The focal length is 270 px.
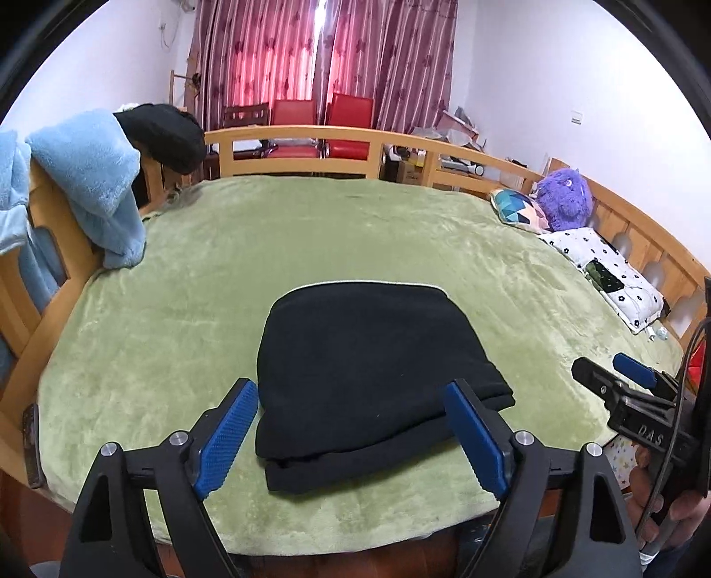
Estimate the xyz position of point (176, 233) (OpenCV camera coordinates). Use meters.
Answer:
(-0.511, -0.220, 0.665)

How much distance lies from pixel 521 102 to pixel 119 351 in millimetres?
2483

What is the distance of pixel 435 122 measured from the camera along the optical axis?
6.818 ft

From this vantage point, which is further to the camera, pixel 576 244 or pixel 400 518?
pixel 576 244

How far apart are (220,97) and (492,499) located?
2.747m

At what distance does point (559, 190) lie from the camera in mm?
1008

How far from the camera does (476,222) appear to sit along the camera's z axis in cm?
96.5

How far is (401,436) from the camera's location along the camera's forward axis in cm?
26.8

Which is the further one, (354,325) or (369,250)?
(369,250)

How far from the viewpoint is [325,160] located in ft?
3.411

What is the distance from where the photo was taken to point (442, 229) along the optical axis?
2.778ft

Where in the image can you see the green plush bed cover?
[177, 311]

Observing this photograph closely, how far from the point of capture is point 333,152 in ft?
5.407

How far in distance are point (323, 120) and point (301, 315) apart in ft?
7.147

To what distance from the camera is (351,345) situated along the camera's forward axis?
0.343 metres

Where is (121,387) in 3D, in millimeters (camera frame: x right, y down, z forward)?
(-350, 120, 297)

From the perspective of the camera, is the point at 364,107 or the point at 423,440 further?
the point at 364,107

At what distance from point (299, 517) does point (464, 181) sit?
1431 mm

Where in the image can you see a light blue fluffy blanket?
(89,177)
